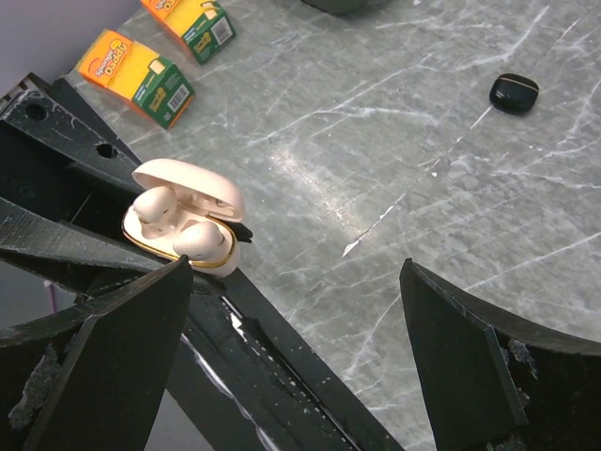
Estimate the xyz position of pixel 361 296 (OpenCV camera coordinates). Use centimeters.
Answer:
(6.3, 8.6, 43.5)

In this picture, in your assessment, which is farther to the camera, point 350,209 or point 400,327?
point 350,209

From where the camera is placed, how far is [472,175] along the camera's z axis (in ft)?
1.48

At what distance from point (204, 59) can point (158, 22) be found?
4.63 inches

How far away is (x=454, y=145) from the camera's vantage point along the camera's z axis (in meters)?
0.46

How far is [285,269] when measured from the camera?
17.92 inches

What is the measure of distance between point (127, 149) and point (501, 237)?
1.675ft

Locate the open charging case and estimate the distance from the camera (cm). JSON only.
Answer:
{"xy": [188, 221], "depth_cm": 16.6}

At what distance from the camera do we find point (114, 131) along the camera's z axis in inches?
21.15

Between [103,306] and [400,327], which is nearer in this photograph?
[103,306]

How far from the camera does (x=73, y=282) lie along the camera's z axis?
0.619 feet

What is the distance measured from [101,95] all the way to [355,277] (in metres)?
0.46

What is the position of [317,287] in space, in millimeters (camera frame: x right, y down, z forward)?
(13, 78, 444)

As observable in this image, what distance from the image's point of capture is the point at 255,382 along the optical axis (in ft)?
1.40

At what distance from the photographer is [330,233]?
0.46 metres

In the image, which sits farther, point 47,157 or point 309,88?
point 309,88

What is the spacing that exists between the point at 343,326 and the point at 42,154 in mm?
341

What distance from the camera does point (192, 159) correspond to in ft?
1.66
